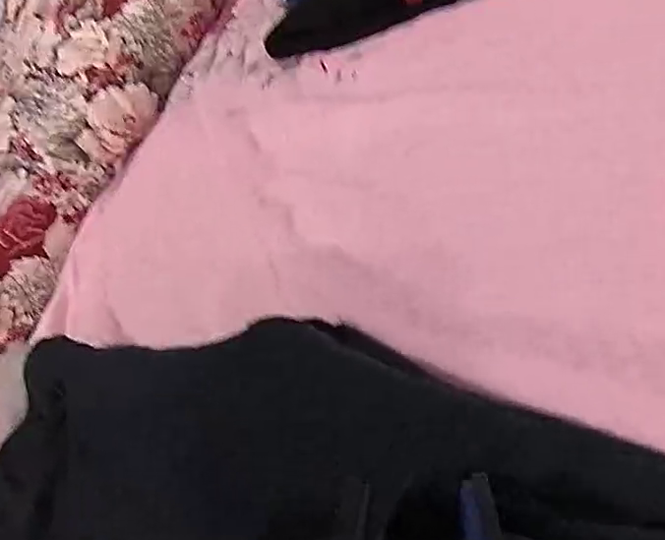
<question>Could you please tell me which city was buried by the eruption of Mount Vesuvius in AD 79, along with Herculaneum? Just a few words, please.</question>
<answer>Pompeii</answer>
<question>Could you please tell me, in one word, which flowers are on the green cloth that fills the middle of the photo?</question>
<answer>Pink</answer>
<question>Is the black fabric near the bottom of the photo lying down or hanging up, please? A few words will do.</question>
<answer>Lying down</answer>
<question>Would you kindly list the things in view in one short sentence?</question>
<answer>There is a pink cloth, a black cloth, a floral-patterned fabric, a dark item at the top and parts of a gripper at the bottom.</answer>
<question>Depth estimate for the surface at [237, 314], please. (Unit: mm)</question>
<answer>294</answer>
